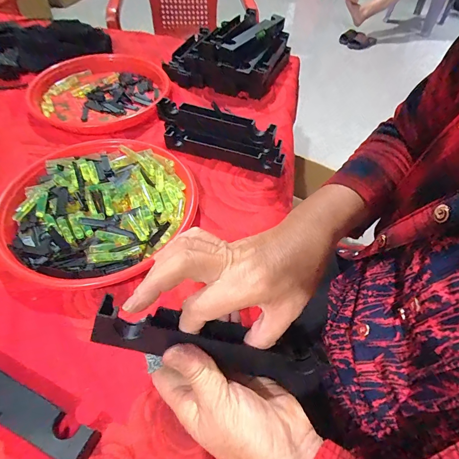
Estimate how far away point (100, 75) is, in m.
0.56
